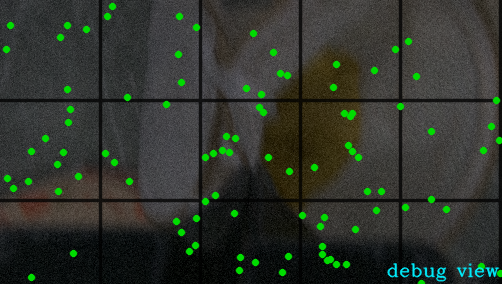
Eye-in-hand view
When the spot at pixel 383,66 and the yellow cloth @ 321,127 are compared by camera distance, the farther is the yellow cloth @ 321,127.
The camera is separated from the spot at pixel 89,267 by 3.3 cm.
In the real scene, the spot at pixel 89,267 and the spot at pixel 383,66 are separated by 19.4 cm, point to point.
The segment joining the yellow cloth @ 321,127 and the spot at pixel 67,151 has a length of 21.4 cm.
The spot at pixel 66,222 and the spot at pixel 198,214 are 21.5 cm apart.
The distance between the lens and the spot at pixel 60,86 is 29.0 cm.
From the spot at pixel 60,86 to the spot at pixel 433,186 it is 29.1 cm.
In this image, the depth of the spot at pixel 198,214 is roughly 9.1 cm.
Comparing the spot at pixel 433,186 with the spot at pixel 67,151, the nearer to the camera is the spot at pixel 433,186.
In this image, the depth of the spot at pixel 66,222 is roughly 26.1 cm.
